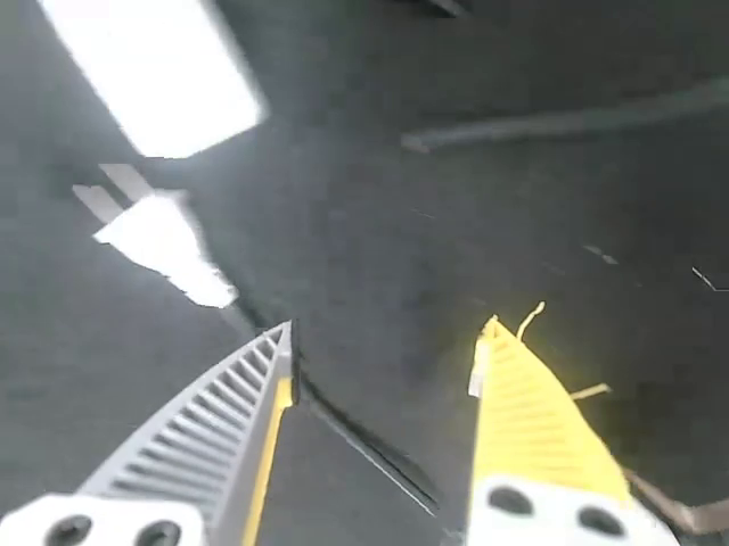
Operator: camera to the loose plug near (160, 240) distance pls
[inches]
Robot: 6.9
Operator: I need to know which of the spot at pixel (125, 320) and the spot at pixel (444, 51) is farther from the camera.
Robot: spot at pixel (125, 320)
Operator: I want to know how far the spot at pixel (317, 190) is from the camera. [inches]
Robot: 6.6
Operator: Along the viewing direction, how far away is the spot at pixel (62, 395), in inches?
Robot: 8.0
